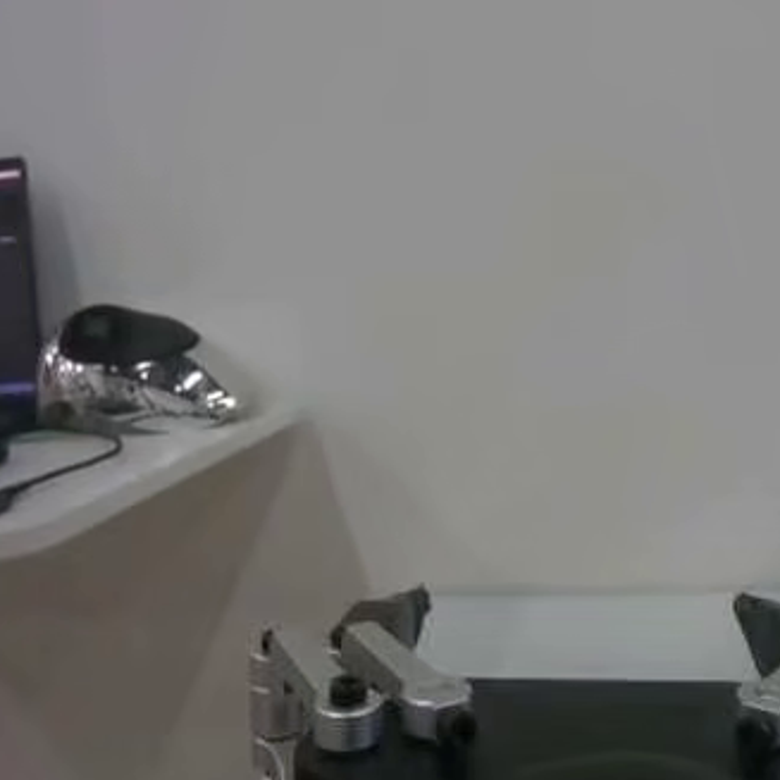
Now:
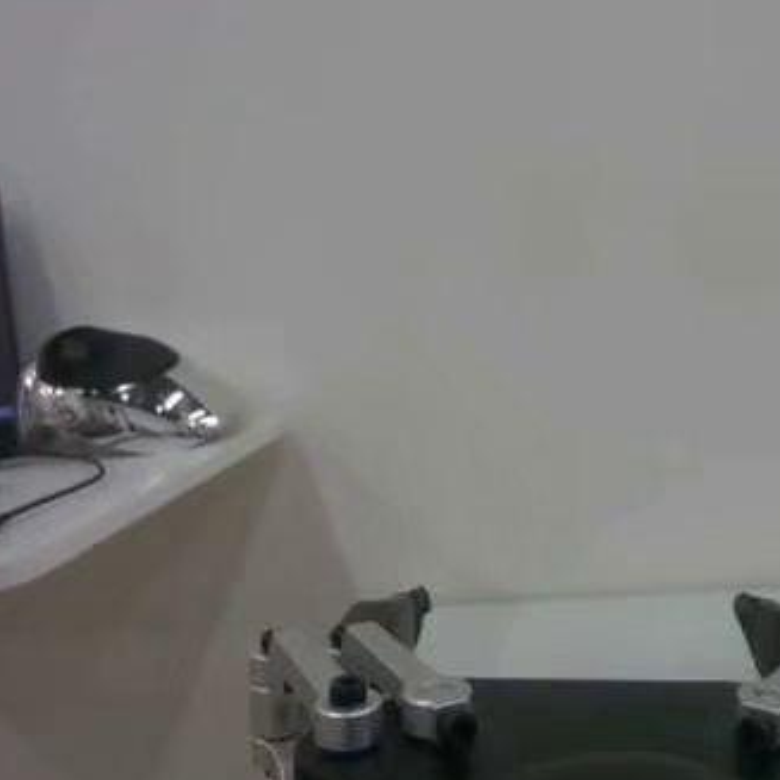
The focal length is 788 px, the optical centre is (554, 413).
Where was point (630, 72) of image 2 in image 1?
[659, 68]
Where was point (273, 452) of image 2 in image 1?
[289, 435]
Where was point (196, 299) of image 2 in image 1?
[218, 281]
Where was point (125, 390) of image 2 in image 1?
[144, 368]
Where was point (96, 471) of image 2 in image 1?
[113, 446]
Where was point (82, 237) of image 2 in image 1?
[107, 216]
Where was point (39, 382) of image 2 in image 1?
[59, 358]
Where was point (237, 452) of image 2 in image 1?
[254, 433]
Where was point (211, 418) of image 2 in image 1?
[229, 399]
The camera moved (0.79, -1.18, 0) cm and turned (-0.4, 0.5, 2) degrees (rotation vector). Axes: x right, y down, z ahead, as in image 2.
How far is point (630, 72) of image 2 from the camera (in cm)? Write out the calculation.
In image 1: (659, 68)
Lens distortion: small
With the camera's turn undone = (659, 68) rotated by (0.4, -0.5, -2) degrees = (640, 58)
Parallax in y = 58 - 72 = -14 px
Pixels from centre = 58 - 413 = -355 px
Depth = (focal length * move down - pixels from centre * move ahead) / parallax = (788 * (-1.18) - (-355) * 0) / (-14) = (-929.84 - 0) / (-14) = -929.84 / (-14) = 66.4 cm
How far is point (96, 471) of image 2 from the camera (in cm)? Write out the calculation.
In image 1: (113, 446)
Lens distortion: small
With the camera's turn undone = (113, 446) rotated by (0.4, -0.5, -2) degrees = (105, 456)
Parallax in y = 456 - 471 = -15 px
Pixels from centre = 456 - 413 = 43 px
Depth = (focal length * move down - pixels from centre * move ahead) / parallax = (788 * (-1.18) - 43 * 0) / (-15) = (-929.84 - 0) / (-15) = -929.84 / (-15) = 62.0 cm
